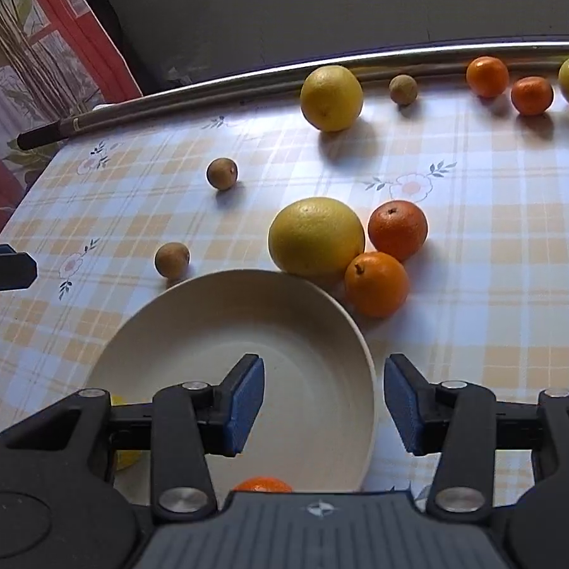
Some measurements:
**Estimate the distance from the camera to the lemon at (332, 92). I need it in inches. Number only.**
14.7

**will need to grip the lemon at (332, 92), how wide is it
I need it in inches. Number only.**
2.1

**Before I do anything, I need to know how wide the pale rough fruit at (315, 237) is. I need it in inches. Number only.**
2.3

